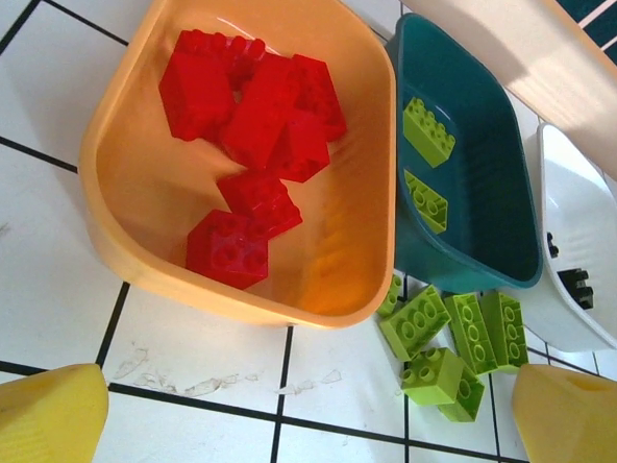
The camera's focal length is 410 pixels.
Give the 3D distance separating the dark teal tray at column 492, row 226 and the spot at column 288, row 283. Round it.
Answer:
9 in
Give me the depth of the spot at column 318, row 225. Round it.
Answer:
11 in
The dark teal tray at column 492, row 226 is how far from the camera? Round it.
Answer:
15 in
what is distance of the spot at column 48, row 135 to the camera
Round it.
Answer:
8 in
